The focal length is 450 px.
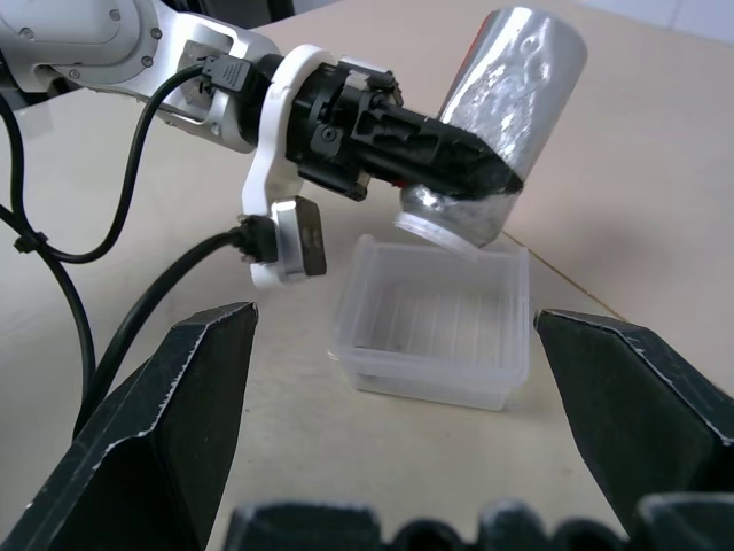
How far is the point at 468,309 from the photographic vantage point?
0.284 m

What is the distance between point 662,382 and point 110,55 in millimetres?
259

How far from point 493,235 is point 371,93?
0.275 feet

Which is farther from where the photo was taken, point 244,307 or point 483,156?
point 483,156

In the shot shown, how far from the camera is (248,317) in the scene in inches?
3.81

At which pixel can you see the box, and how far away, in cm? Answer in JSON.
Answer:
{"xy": [436, 326], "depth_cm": 27.9}

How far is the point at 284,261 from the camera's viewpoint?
196mm

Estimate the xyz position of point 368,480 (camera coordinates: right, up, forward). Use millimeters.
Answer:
(3, -101, 223)

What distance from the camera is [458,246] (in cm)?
20.5

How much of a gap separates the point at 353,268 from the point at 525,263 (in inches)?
4.19

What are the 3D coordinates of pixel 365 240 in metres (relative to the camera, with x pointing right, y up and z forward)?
(0.002, 0.023, 0.301)

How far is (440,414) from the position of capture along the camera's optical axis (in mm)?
242

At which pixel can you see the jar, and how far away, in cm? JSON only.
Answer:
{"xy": [505, 91], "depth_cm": 19.5}

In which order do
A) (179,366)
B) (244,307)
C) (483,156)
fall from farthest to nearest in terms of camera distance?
(483,156) → (244,307) → (179,366)

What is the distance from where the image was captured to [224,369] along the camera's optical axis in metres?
0.079

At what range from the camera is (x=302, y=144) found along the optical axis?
0.201m

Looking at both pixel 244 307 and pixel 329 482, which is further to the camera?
pixel 329 482

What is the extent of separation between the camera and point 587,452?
8.3cm

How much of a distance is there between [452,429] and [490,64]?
17.7 centimetres
